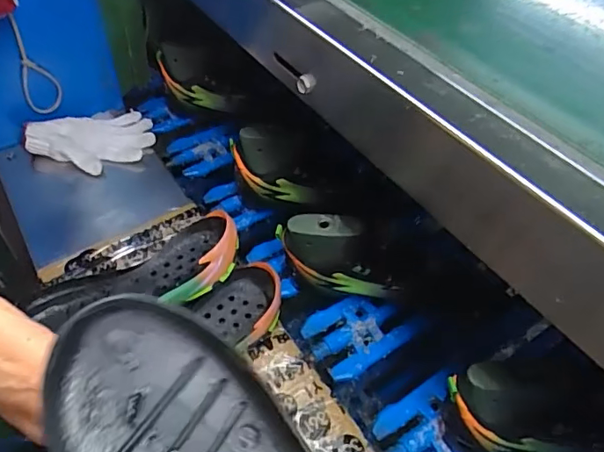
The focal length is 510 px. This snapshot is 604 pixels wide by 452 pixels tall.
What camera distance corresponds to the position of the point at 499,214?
66.0 cm

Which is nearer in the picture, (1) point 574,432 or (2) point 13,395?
(2) point 13,395

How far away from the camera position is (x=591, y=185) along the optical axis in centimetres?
29.9

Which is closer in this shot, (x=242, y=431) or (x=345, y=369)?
(x=242, y=431)

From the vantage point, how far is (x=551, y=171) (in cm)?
30.4

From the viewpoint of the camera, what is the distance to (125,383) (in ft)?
0.876

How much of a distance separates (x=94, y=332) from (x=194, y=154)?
65.6 cm

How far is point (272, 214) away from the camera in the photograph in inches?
32.02

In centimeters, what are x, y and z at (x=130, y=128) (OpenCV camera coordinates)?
(-29.7, -16.9, 85.6)

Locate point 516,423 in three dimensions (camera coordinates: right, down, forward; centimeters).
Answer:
(21.4, 19.7, 55.3)

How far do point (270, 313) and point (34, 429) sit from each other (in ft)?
1.140

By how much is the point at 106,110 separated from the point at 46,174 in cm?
15.5

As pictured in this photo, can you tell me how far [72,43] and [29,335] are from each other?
24.00 inches

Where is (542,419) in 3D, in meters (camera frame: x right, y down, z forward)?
(0.238, 0.192, 0.551)

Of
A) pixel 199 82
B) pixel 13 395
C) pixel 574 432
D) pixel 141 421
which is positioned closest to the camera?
pixel 141 421

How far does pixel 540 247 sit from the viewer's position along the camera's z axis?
665 millimetres

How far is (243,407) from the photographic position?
288 mm

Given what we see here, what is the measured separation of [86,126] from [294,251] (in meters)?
0.452

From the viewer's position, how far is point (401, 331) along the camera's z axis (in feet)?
2.317

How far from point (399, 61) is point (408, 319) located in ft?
1.391

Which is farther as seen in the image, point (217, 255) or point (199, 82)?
point (199, 82)

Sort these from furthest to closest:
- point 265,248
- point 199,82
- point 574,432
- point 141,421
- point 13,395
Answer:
point 199,82
point 265,248
point 574,432
point 13,395
point 141,421

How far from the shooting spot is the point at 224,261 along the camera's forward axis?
2.034 ft
